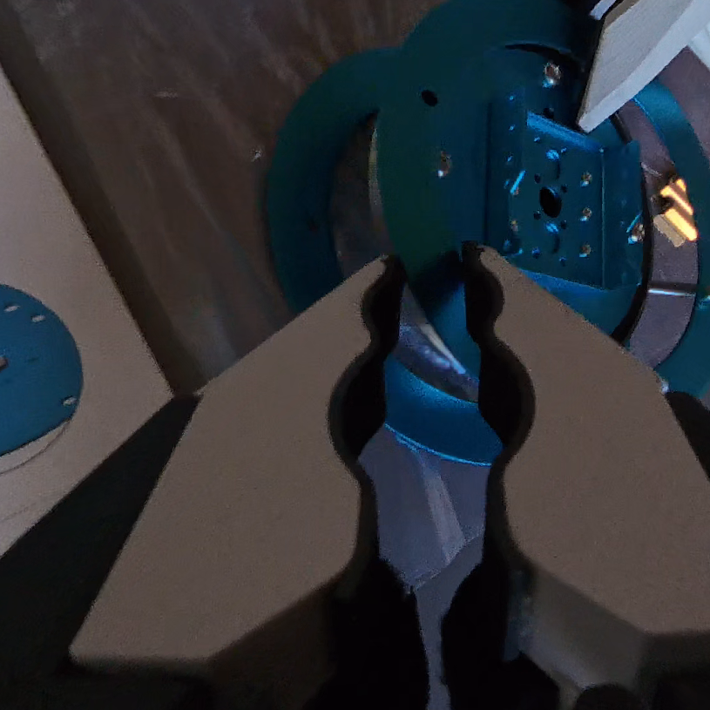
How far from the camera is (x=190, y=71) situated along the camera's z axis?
16.7 cm

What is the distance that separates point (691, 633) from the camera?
6.3cm

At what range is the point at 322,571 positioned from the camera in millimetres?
73

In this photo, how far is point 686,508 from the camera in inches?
2.95
